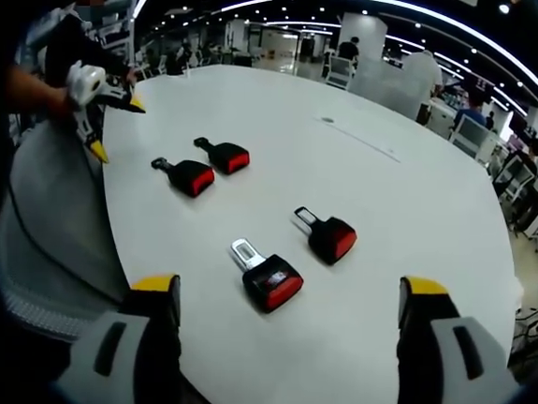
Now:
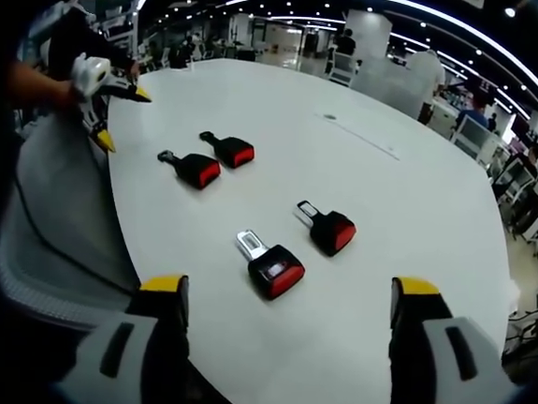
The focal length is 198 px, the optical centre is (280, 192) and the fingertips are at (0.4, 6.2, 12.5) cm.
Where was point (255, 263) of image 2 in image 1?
[250, 274]
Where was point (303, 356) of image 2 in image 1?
[303, 369]
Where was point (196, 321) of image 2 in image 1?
[190, 328]
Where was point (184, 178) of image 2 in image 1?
[177, 186]
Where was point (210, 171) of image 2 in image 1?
[203, 178]
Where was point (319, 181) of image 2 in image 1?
[317, 186]
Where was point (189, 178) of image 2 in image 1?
[182, 186]
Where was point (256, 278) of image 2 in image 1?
[252, 290]
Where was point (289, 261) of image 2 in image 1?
[286, 271]
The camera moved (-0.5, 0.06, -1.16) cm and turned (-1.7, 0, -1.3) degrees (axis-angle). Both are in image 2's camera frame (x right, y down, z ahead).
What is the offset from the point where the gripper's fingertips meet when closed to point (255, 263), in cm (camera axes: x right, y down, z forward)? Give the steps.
Same point in image 1: (250, 274)
Lens distortion: small
Without the rotation = (250, 274) rotated by (1.7, 0, 1.3) degrees = (249, 267)
Disparity in x = 249 − 255 = -6 px, too small to triangulate
Estimated depth ≈ 19.7 cm
Right of the camera ≈ -2.6 cm
Down from the camera ≈ 7.4 cm
From the fingertips = (right, down, depth) − fingertips = (-2.6, 7.4, 19.7) − (0.4, 6.2, 12.5) = (-3.0, 1.2, 7.2) cm
If I closed now, would that point be between the fingertips? no
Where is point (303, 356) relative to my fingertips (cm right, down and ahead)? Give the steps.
Same point in image 1: (303, 369)
Lens distortion: too large to triangulate
Estimated depth ≈ 14.6 cm
Right of the camera ≈ 2.3 cm
Down from the camera ≈ 16.3 cm
From the fingertips = (right, down, depth) − fingertips = (2.3, 16.3, 14.6) − (0.4, 6.2, 12.5) = (1.9, 10.1, 2.1) cm
If I closed now, would that point be between the fingertips? no
